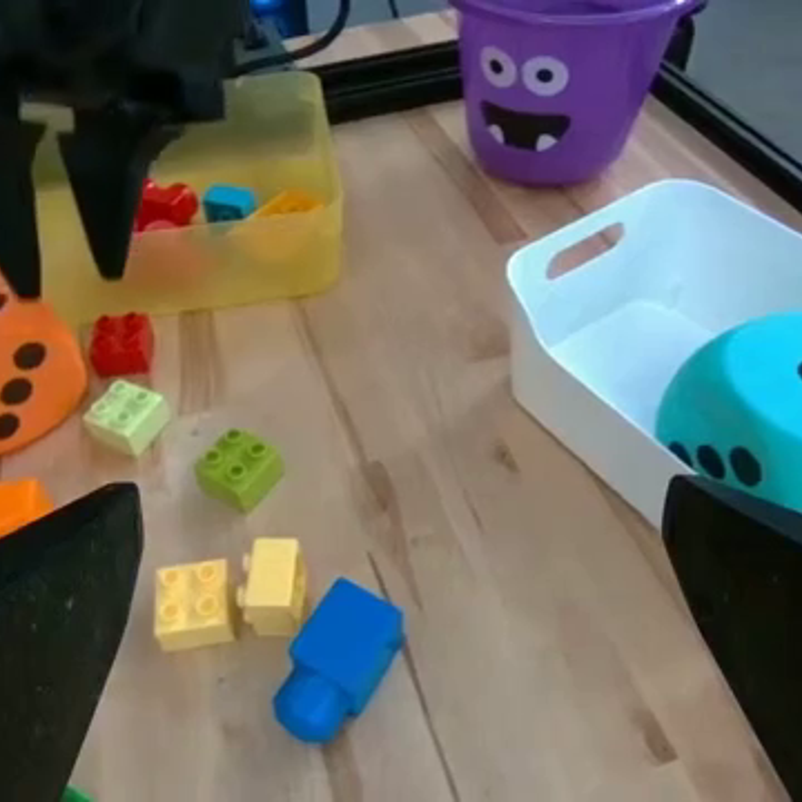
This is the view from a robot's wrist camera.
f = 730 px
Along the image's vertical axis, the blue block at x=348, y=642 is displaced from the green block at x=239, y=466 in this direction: down.
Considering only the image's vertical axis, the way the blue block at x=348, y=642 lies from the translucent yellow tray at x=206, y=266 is down.
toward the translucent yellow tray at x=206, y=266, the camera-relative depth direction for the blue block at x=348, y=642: farther
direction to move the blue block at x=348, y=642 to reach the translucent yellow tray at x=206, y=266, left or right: left
